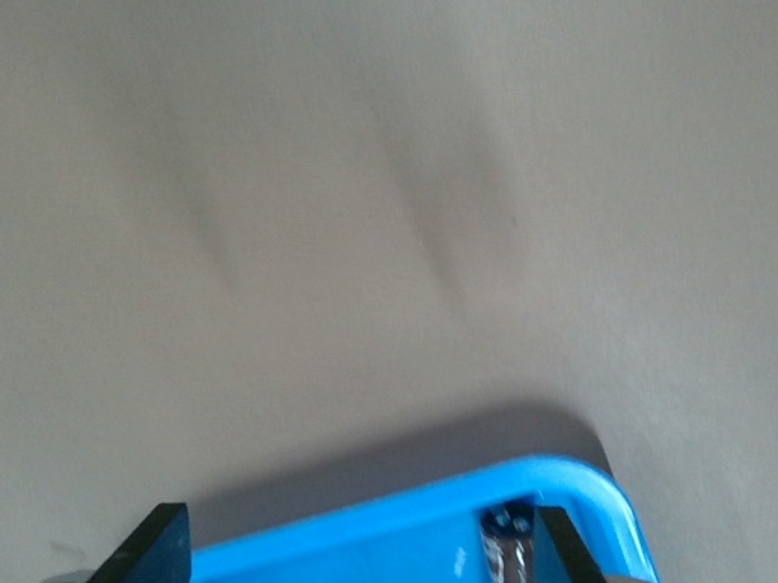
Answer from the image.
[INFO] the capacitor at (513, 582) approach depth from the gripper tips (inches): 3.1
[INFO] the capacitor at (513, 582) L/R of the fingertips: right
